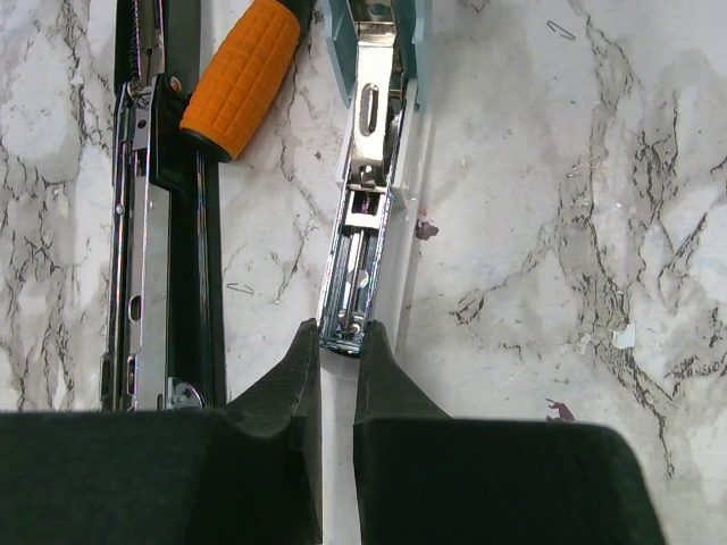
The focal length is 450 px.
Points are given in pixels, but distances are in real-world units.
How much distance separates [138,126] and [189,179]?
27mm

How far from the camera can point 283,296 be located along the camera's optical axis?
0.18 meters

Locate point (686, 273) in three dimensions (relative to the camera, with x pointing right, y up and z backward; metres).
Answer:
(0.105, 0.002, -0.144)

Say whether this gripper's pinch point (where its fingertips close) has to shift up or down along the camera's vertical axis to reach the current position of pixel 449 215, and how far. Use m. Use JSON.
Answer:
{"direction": "up", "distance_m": 0.042}

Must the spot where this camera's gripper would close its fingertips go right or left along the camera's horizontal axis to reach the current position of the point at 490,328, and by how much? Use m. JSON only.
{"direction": "right", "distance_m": 0.050}

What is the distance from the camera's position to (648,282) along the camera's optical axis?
0.15m

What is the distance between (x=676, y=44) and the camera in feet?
0.51

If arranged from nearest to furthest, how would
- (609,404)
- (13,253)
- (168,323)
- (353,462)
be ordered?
(353,462), (609,404), (168,323), (13,253)

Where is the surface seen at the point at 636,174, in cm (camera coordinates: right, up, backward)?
(9.3, 3.6, -15.1)

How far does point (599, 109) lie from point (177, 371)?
183 mm

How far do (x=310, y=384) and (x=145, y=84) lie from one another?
0.15m

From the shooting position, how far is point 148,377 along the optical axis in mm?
155

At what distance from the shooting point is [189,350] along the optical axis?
0.17 metres

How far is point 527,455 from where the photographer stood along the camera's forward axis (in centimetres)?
3.2

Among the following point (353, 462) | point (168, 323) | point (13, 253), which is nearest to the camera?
point (353, 462)

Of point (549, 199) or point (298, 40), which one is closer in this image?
point (549, 199)

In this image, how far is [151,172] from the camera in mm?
166

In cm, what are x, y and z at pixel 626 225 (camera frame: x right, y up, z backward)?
(8.8, 1.8, -15.0)

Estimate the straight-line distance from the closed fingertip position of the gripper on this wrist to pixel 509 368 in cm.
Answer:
5.7

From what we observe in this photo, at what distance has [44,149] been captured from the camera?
21.5 centimetres

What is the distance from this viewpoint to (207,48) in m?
0.20

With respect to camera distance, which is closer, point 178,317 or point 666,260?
point 666,260

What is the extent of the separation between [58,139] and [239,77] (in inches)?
4.47

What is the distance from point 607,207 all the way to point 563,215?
0.56 inches

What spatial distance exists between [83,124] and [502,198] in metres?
0.20

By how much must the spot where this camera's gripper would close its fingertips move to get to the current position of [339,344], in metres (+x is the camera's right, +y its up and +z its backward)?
(-0.002, -0.002, 0.007)

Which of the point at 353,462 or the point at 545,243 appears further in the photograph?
the point at 545,243
